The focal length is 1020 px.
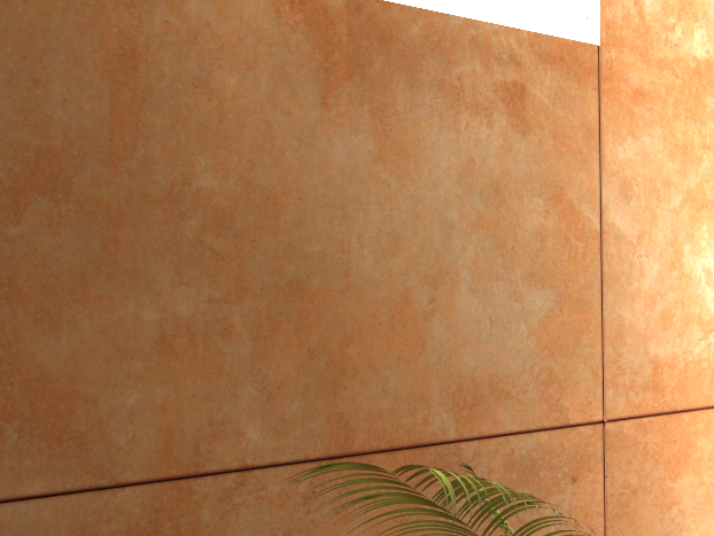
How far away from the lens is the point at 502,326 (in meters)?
1.77

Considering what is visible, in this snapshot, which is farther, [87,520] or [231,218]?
[231,218]

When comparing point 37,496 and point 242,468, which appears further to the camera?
point 242,468

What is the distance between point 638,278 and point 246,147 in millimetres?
911

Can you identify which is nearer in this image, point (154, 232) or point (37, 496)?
point (37, 496)

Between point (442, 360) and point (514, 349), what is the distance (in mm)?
171

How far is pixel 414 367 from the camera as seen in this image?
165cm

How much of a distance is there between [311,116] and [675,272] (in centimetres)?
92

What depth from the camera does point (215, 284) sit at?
1433 millimetres

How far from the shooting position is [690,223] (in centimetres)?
211

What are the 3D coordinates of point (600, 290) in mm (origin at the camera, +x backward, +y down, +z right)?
(-1934, 44, 464)

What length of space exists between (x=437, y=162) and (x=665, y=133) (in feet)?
2.04

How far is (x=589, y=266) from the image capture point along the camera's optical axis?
1.92 meters

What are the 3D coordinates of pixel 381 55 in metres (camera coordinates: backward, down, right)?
(-1.63, -0.34, 0.04)

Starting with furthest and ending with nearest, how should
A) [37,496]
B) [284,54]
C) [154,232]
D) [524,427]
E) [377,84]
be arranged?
[524,427]
[377,84]
[284,54]
[154,232]
[37,496]

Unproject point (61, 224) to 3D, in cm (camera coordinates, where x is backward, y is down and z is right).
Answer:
(-130, -6, -38)

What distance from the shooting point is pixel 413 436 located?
1.64 meters

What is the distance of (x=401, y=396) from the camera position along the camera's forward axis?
163cm

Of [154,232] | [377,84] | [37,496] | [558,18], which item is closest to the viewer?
[37,496]

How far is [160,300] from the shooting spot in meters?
1.38

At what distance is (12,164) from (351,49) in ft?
1.87

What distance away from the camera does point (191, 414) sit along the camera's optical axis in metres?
1.40

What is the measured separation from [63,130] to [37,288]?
205 mm
